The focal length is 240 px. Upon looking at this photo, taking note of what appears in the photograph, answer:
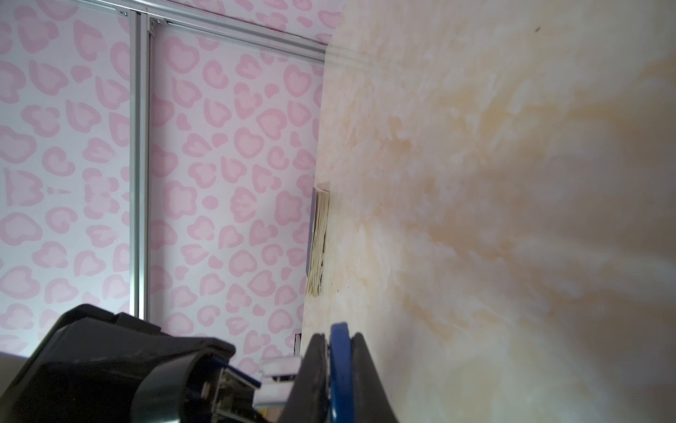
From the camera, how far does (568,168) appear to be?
82 mm

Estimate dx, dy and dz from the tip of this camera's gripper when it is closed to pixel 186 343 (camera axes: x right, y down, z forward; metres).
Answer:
(-0.066, 0.004, 0.011)

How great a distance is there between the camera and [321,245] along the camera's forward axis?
429 mm

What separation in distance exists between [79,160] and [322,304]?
2.009 ft

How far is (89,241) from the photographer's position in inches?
21.61

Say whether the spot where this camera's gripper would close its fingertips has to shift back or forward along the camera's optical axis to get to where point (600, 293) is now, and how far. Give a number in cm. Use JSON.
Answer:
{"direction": "back", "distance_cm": 2.2}

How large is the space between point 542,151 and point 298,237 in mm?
619

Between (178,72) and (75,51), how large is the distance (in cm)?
18.9

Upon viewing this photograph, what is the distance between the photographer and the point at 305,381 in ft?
0.225

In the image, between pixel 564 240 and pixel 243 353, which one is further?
pixel 243 353

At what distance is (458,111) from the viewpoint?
133mm

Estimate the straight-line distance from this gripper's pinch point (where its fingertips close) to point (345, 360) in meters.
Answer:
0.016

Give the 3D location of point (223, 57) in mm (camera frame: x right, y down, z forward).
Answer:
(-268, -344, 562)

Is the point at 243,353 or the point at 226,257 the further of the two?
the point at 243,353

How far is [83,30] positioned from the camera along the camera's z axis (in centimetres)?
49.0

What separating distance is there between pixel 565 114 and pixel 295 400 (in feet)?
0.406

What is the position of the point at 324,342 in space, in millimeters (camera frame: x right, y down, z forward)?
(-4, 46, 89)

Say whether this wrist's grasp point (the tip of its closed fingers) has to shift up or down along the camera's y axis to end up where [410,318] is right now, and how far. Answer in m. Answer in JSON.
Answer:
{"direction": "down", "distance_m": 0.019}

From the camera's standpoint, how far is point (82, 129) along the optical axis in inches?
20.27

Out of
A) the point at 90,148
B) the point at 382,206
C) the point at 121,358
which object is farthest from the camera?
the point at 90,148

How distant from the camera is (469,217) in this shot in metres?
0.122

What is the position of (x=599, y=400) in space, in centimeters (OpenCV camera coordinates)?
(7.9, 5.3, 7.1)

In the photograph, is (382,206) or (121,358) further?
(382,206)

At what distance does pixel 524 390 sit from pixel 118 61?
782 millimetres

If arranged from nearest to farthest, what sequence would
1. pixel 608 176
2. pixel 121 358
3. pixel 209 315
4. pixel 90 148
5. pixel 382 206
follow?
1. pixel 608 176
2. pixel 121 358
3. pixel 382 206
4. pixel 90 148
5. pixel 209 315

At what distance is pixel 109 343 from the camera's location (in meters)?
0.106

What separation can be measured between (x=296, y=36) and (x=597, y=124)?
63.2 cm
